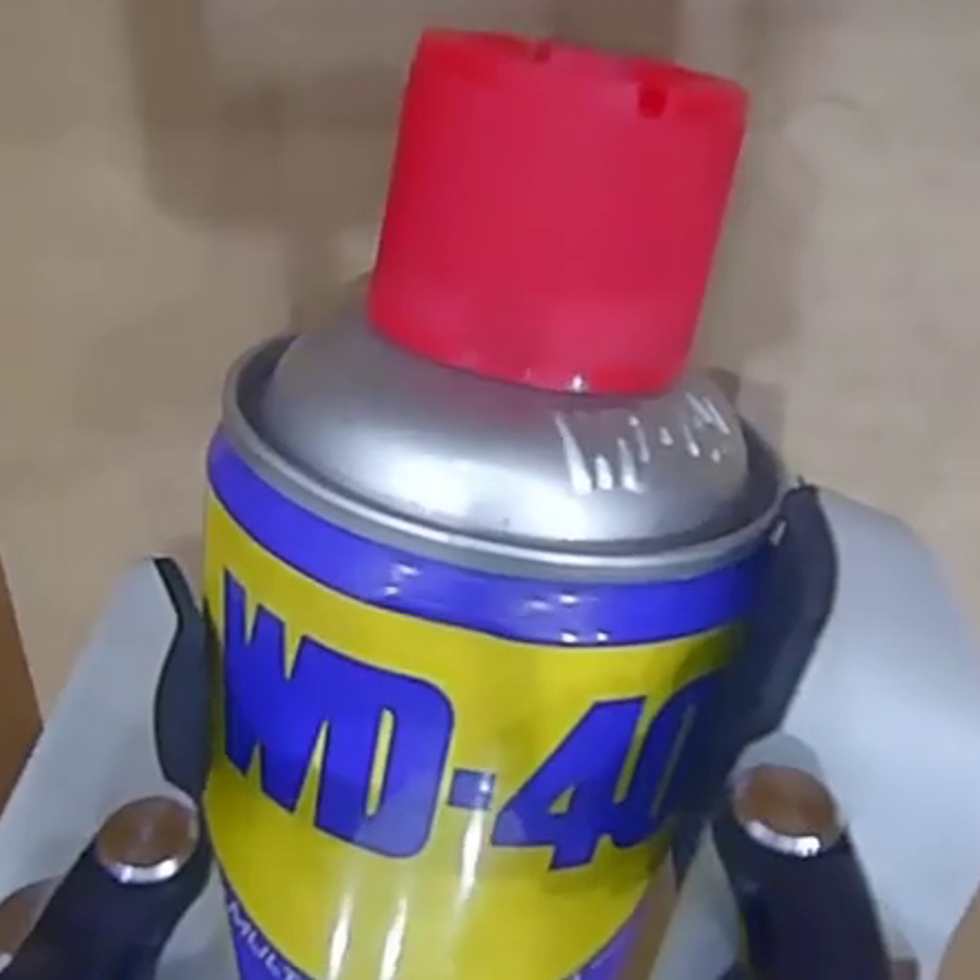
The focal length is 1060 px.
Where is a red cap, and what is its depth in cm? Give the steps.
Pixel: (559, 188)
Opposite edges: (526, 381), (585, 49)
Size in pixels = sqrt((585 - 526)^2 + (381 - 49)^2) = 337 px
Real size ≈ 2.7 cm
Distance from the camera = focal length * real size / size in pixels = 1060 * 2.7 / 337 = 8.5 cm
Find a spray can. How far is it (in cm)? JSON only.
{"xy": [482, 561], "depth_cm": 8.8}
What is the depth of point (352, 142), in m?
0.136
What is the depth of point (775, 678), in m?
0.090
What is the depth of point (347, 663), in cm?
9.6
